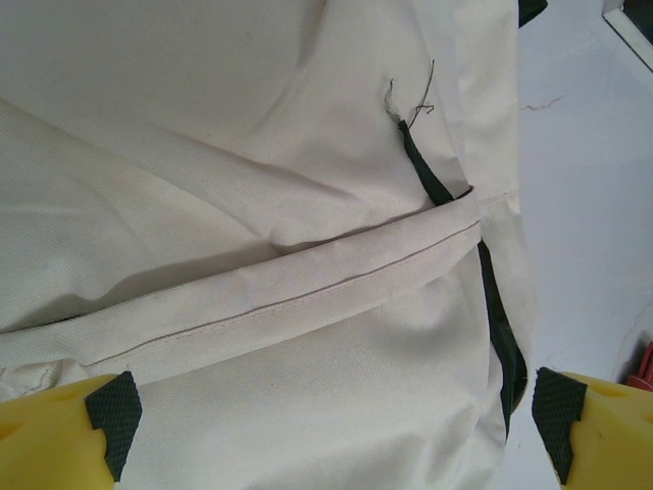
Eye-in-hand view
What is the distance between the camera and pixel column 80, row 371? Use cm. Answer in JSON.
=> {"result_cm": 14.9}
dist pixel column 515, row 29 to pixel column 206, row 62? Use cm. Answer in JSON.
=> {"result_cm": 19.4}
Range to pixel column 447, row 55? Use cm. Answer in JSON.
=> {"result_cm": 22.6}
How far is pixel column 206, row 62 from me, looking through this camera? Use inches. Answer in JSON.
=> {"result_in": 6.6}
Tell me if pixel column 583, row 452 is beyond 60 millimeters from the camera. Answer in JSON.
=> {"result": true}
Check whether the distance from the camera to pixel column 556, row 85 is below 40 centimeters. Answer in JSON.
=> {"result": true}
